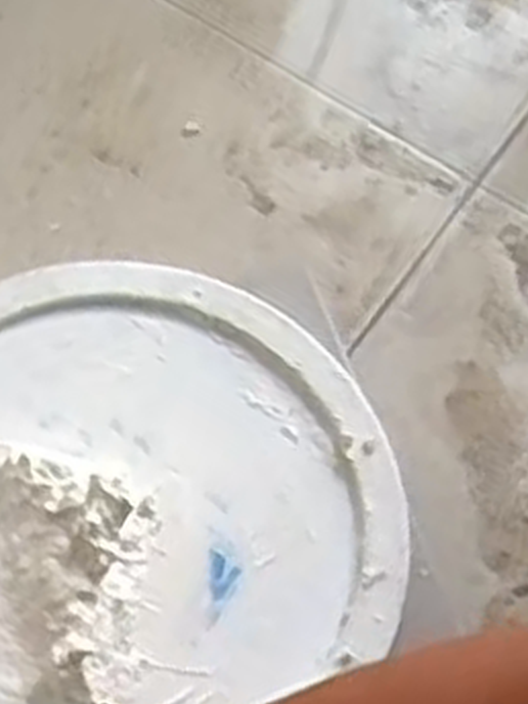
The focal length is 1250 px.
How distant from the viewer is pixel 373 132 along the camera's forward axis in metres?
0.86

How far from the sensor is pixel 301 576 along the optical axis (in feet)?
2.22

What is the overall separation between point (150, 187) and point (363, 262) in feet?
0.48

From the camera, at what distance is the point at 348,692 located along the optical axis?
1.342 ft

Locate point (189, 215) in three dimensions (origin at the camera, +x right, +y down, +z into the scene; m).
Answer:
(-0.048, -0.089, 0.813)

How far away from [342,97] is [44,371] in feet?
1.02

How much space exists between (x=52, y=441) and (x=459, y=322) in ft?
0.88

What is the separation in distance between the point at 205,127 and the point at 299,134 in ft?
0.21

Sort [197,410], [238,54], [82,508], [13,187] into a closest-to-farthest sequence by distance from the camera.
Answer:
1. [82,508]
2. [197,410]
3. [13,187]
4. [238,54]

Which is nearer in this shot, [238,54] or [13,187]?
[13,187]

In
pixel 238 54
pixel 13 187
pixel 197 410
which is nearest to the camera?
pixel 197 410

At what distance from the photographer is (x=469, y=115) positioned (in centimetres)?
89.3

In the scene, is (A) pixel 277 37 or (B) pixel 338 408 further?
(A) pixel 277 37

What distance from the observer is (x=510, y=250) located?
2.736ft

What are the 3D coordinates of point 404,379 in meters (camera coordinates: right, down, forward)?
(0.084, 0.016, 0.774)

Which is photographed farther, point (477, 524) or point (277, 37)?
point (277, 37)

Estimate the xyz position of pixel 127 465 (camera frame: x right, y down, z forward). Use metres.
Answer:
(-0.075, 0.062, 0.696)

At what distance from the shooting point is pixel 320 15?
0.91 meters

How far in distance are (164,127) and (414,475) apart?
0.29m

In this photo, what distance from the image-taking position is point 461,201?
84.7 centimetres

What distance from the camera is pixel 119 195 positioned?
2.669 ft

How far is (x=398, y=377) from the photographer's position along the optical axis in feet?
2.54

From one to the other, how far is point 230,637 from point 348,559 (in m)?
0.07
